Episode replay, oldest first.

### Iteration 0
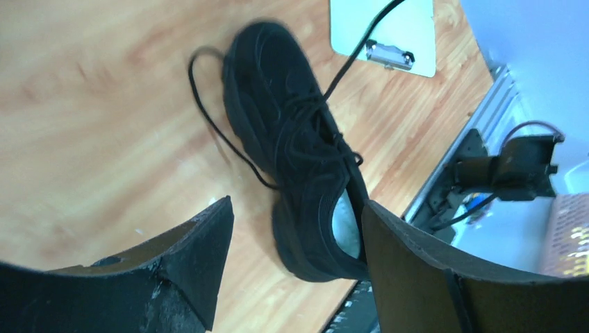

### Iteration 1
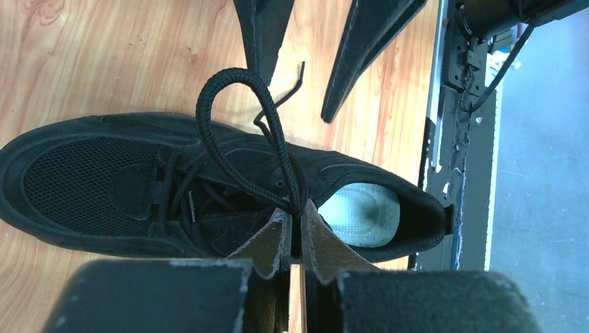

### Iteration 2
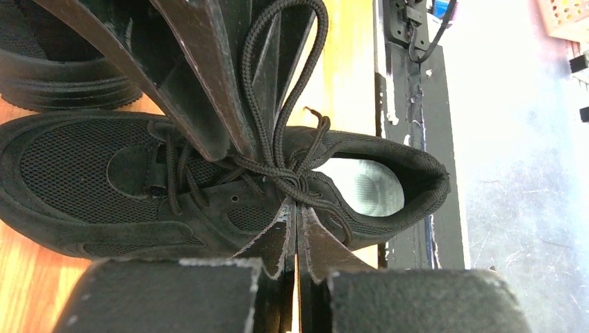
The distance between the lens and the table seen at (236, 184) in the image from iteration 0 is 0.319 m.
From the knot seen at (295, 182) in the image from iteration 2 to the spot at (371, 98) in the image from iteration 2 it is 0.234 m.
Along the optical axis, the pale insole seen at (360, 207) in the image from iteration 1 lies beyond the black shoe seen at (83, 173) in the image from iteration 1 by 0.091 m.
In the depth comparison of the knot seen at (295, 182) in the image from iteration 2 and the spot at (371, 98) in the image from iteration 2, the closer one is the knot seen at (295, 182) in the image from iteration 2.
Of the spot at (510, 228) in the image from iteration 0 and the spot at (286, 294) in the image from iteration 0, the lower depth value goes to the spot at (286, 294) in the image from iteration 0.
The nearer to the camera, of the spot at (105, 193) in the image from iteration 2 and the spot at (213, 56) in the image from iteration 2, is the spot at (213, 56) in the image from iteration 2.
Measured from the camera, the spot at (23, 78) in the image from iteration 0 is 0.230 m away.
